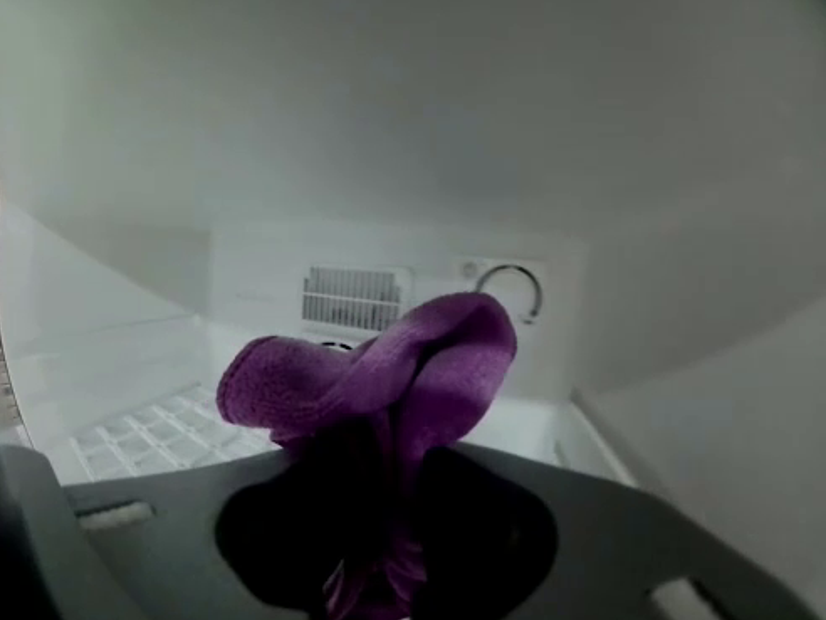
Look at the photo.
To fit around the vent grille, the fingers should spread 44 mm.
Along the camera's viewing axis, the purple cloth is 82 mm out.
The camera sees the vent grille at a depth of 180 mm.
